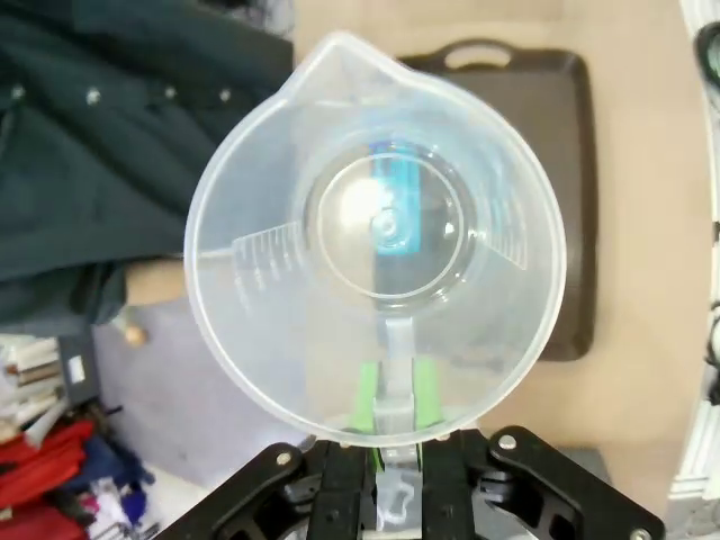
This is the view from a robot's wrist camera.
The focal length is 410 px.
| sensor-to-pixel (x=566, y=180) distance | 0.46 metres |
| depth to pixel (x=29, y=456) | 1.61 metres |
| pixel (x=129, y=164) depth | 0.45 metres |
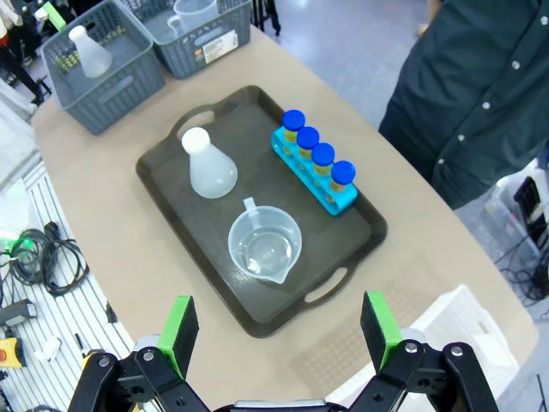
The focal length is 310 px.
| sensor-to-pixel (x=425, y=73) distance | 0.51 metres |
| depth to pixel (x=43, y=130) | 0.61 metres |
| pixel (x=10, y=171) depth | 1.48 metres |
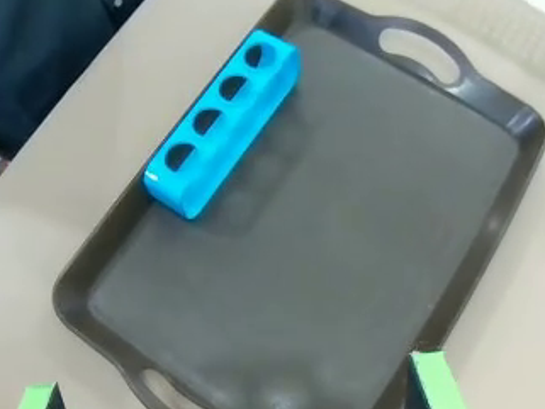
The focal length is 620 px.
| sensor-to-pixel (x=454, y=26) distance | 0.60 metres |
| depth to pixel (x=126, y=85) | 0.58 metres |
| pixel (x=415, y=2) depth | 0.61 metres |
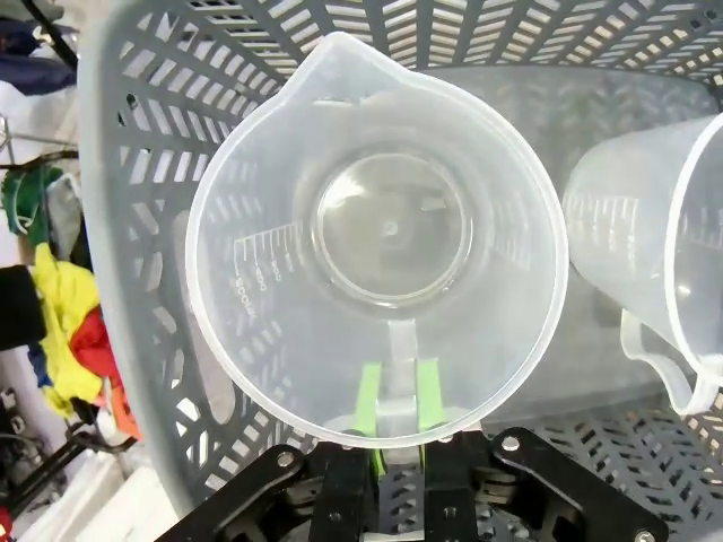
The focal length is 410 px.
| sensor-to-pixel (x=164, y=148) distance | 0.12 metres |
| depth to pixel (x=149, y=312) | 0.11 metres |
| pixel (x=41, y=123) depth | 1.12 metres |
